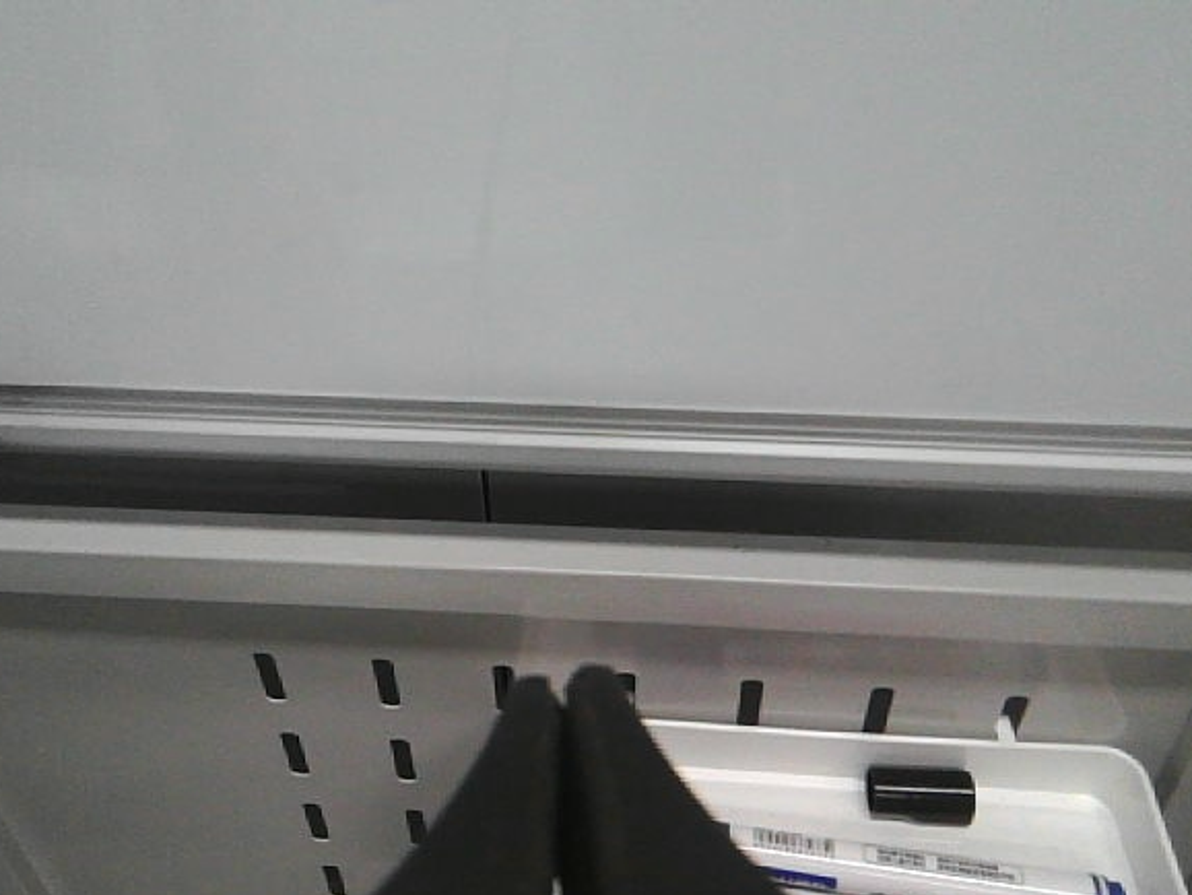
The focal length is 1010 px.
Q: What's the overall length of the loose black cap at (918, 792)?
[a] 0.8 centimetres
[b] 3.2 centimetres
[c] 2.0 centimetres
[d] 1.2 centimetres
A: b
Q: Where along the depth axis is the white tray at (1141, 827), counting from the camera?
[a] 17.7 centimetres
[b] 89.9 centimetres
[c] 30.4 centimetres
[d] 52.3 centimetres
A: c
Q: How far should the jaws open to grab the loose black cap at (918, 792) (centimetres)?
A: 1.8 centimetres
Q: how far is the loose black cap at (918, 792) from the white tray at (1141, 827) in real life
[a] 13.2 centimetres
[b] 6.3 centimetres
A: b
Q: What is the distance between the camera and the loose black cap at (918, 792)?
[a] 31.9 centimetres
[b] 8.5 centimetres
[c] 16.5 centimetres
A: a
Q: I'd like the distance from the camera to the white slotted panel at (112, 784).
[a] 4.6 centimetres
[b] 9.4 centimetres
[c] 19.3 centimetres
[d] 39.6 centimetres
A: d
